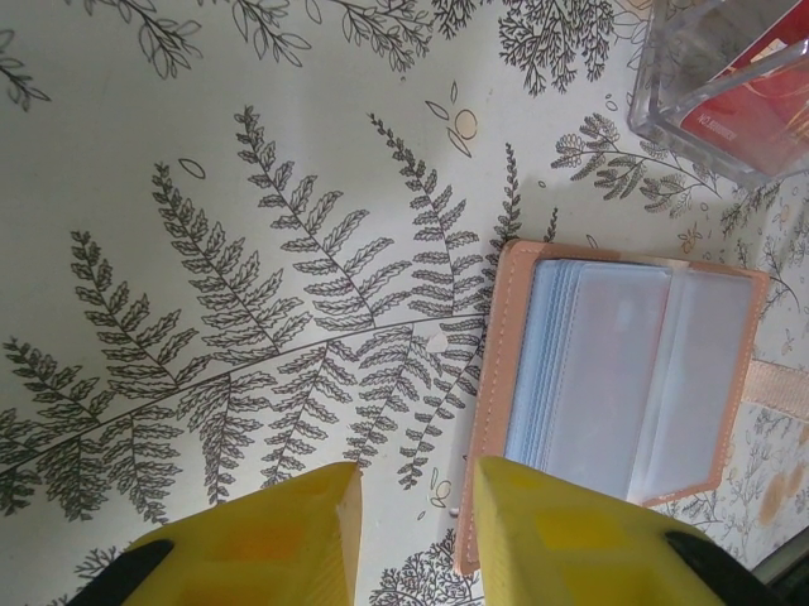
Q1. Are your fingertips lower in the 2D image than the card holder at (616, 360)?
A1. Yes.

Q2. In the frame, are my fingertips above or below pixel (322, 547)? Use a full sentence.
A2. The fingertips appear above pixel (322, 547) in the frame.

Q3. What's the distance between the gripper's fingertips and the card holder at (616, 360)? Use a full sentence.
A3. Right now, the card holder at (616, 360) is 9.7 cm from the gripper tips.

